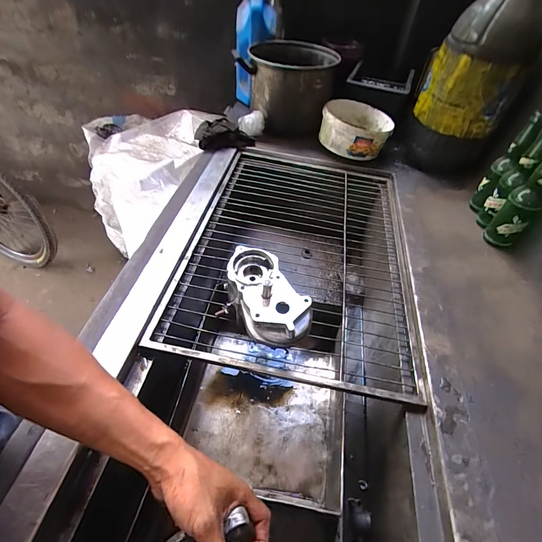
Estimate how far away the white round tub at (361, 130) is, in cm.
86.6
